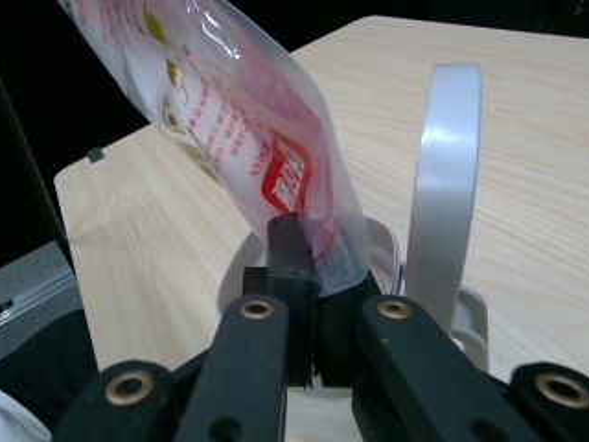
(1) Would point <317, 153> be more than 0.17 meters from the camera in this shot? Return a boolean.
Solution: False
(2) Would point <496, 325> be more than 0.4 meters from the camera in this shot? Return a boolean.
Solution: False
(3) Would point <236, 65> be more than 0.04 meters from the camera in this shot? Return a boolean.
Solution: True
